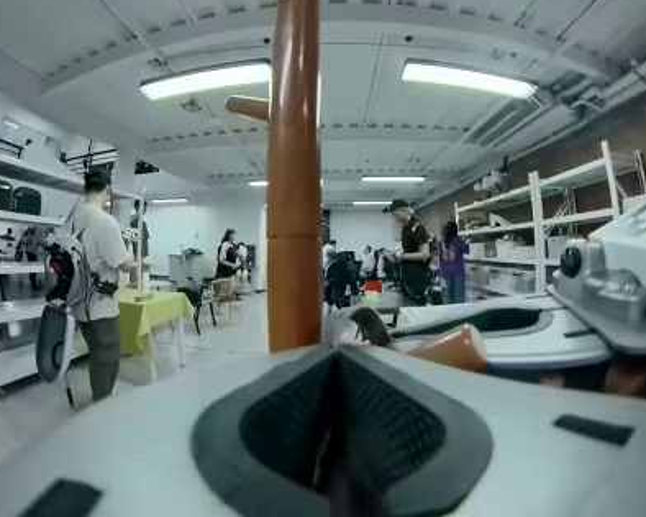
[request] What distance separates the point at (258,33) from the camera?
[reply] around 48.3 inches
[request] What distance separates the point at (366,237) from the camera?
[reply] around 164.5 inches
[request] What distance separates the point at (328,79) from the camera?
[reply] around 78.4 inches
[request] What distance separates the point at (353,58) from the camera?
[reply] around 66.5 inches
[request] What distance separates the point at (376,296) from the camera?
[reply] around 98.8 inches
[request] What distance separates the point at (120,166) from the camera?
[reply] around 104.4 inches
